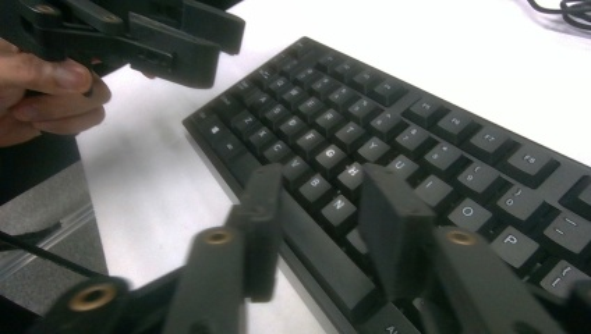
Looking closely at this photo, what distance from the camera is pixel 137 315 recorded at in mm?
58

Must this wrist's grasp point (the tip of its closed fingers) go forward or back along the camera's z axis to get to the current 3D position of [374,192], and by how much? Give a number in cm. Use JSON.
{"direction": "back", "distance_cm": 2.2}

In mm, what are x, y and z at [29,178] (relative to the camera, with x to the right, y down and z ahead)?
(-999, 45, 1134)

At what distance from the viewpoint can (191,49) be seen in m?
0.140

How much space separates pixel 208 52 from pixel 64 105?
0.119 m

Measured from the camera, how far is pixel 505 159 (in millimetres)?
142

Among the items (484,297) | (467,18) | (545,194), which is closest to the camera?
(484,297)

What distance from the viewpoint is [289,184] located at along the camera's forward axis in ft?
0.555

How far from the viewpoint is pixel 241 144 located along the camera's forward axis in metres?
0.199

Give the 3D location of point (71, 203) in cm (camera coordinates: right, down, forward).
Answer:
(-87.5, 14.5, 117.9)

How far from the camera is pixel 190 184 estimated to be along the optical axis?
21.3 cm

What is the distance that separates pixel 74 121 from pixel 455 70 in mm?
269

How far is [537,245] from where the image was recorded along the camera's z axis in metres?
0.116

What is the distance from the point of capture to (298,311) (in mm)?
144

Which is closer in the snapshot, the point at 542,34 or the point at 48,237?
the point at 542,34

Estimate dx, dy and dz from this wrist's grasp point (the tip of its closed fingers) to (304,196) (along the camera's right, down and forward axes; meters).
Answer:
(-0.004, 0.009, 0.047)

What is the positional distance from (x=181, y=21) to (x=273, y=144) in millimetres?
102

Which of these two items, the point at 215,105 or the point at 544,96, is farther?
the point at 215,105

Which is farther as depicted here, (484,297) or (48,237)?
(48,237)

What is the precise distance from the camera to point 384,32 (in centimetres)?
26.8

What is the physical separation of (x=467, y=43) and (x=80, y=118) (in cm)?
28.8

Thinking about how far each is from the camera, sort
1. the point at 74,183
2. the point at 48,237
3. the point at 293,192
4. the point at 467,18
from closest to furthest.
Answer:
the point at 293,192
the point at 467,18
the point at 48,237
the point at 74,183

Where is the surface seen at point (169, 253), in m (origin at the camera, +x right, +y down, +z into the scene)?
(-0.076, 0.053, 0.183)

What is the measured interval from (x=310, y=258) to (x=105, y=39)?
13.5 centimetres

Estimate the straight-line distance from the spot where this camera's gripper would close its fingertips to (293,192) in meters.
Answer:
0.058

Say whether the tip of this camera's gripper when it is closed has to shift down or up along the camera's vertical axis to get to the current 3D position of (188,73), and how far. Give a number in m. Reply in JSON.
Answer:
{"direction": "up", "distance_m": 0.052}

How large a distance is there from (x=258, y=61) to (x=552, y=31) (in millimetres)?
232
